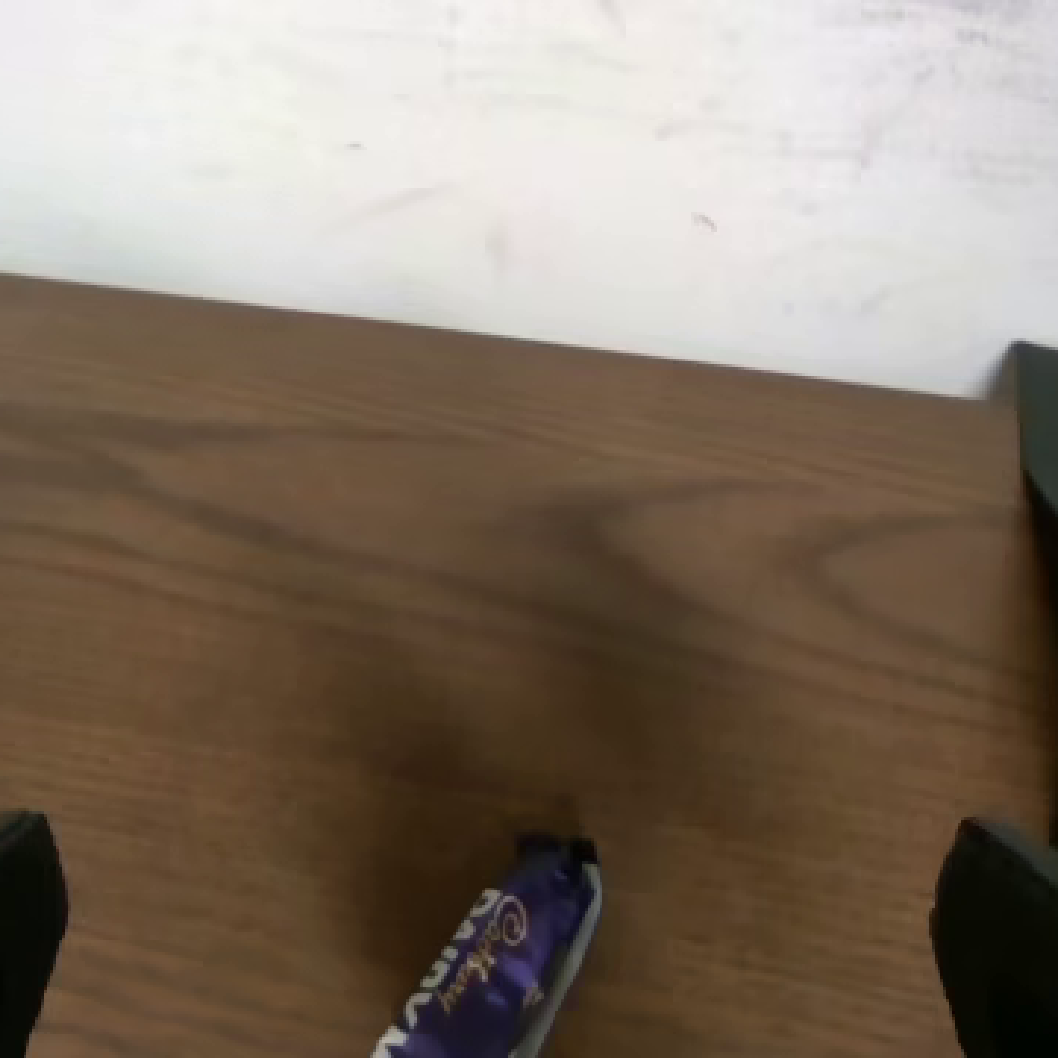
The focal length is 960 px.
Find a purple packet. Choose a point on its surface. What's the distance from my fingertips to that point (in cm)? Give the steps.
Where the fingertips would meet: pixel (482, 867), depth: about 9.5 cm
Purple packet: pixel (495, 985), depth: about 24.3 cm
Ahead = object depth - fingertip depth = 24.3 - 9.5 = 14.8 cm
Right of the fingertips: about 0.2 cm
Down from the fingertips: about 8.3 cm
Straight-line distance = sqrt(ahead^2 + right^2 + down^2) = sqrt(14.8^2 + 0.2^2 + 8.3^2) = 17.0 cm
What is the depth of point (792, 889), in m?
0.286
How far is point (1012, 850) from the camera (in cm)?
8.3
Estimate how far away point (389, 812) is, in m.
0.296
